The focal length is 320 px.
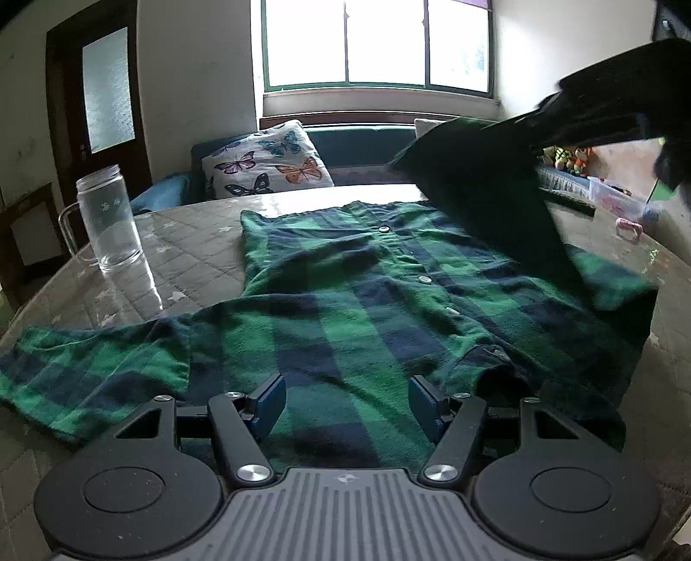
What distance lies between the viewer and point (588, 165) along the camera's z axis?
153.2cm

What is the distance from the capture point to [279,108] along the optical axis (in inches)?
85.44

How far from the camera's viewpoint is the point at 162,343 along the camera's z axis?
0.227 metres

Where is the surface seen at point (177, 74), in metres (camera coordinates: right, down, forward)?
(-1.080, -1.439, 1.416)

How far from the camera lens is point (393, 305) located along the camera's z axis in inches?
11.42

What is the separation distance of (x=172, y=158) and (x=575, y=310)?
2237 millimetres

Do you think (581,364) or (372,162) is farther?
(372,162)

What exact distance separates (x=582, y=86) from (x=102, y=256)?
0.528 metres

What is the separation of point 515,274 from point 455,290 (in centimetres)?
8.5

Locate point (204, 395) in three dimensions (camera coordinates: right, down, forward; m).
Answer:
(-0.098, 0.062, 0.196)

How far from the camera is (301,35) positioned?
6.341ft

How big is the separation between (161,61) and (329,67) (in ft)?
4.551

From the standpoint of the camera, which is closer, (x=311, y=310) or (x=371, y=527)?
(x=371, y=527)

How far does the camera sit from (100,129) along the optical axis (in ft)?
5.555

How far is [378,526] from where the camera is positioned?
48mm

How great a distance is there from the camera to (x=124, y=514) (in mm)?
41

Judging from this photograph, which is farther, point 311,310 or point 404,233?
point 404,233
